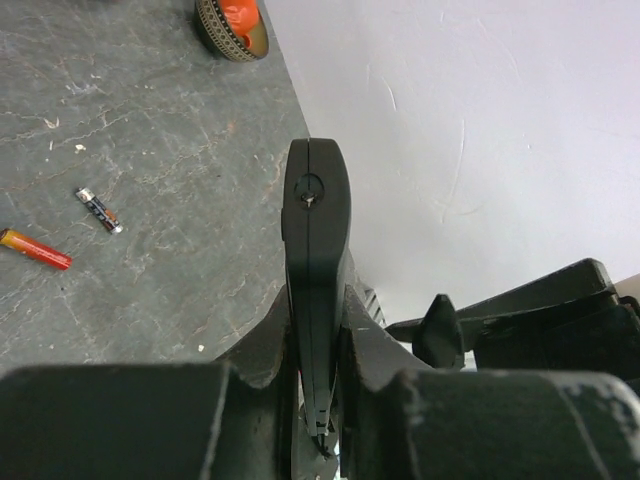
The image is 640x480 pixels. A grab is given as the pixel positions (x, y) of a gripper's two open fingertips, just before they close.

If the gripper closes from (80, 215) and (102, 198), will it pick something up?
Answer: Yes

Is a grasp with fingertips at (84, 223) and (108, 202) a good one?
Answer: Yes

